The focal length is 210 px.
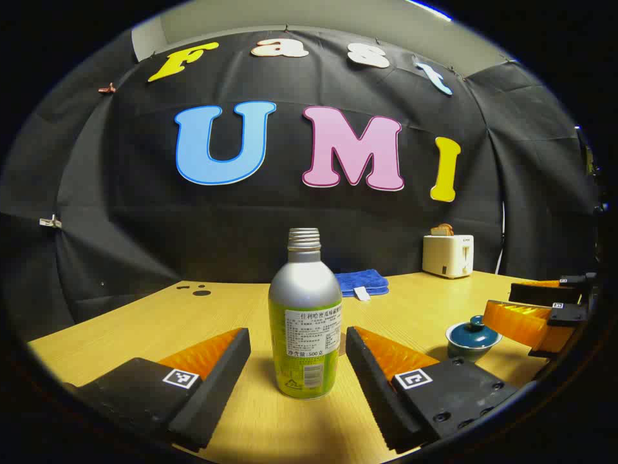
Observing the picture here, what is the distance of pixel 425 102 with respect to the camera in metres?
0.578

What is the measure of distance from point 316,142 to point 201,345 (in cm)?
62.9

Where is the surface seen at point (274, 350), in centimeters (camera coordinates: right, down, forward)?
(-3.0, 12.3, 15.8)

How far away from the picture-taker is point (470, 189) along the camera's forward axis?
62.7 cm

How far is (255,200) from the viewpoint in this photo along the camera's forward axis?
57.5cm

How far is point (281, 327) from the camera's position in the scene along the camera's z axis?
0.148 meters

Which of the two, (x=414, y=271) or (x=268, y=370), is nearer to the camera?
(x=268, y=370)

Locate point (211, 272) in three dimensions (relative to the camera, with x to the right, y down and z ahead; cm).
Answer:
(-30.7, 14.4, 58.6)

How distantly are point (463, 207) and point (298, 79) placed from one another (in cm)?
82.0

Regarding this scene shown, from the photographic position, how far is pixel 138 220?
0.504 meters

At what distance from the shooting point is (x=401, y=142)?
2.096 ft

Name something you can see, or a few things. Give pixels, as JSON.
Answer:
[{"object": "teacup", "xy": [472, 339]}]

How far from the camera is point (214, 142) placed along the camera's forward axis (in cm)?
52.5

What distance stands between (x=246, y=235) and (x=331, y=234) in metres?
0.258

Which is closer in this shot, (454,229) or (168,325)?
(168,325)

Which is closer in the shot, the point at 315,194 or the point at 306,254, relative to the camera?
the point at 306,254

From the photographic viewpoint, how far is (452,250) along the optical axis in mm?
586

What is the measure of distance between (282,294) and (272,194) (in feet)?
1.559
